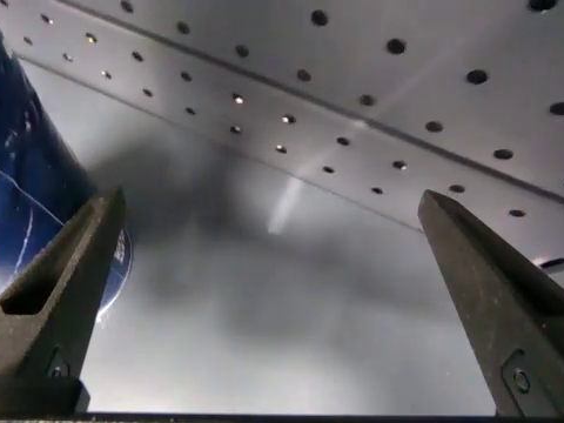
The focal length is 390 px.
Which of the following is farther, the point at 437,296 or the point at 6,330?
the point at 437,296

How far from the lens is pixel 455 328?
0.677 ft

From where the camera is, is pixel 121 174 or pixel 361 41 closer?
pixel 361 41

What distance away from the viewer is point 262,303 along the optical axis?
19.5cm

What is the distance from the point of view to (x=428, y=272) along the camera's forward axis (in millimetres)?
213

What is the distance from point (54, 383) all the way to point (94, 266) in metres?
0.034

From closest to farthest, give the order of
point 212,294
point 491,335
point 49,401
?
point 49,401
point 491,335
point 212,294

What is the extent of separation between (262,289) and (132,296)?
65 mm

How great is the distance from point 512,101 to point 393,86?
0.032 m

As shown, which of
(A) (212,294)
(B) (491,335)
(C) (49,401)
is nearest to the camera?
(C) (49,401)

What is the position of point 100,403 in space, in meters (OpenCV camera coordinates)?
(-0.079, 0.085, 0.166)

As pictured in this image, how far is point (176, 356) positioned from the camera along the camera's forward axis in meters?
0.180

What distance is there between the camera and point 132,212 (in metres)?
0.203

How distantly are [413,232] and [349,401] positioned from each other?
9.1 centimetres

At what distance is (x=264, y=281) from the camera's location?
0.655ft

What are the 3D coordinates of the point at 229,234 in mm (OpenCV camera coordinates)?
(-27, 12, 206)

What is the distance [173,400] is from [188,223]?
0.277ft

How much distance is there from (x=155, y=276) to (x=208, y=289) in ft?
0.090

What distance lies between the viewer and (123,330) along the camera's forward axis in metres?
0.181

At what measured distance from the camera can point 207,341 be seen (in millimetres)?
184

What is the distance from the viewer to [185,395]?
17.4 centimetres

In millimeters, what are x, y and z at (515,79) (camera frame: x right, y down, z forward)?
(59, -34, 104)
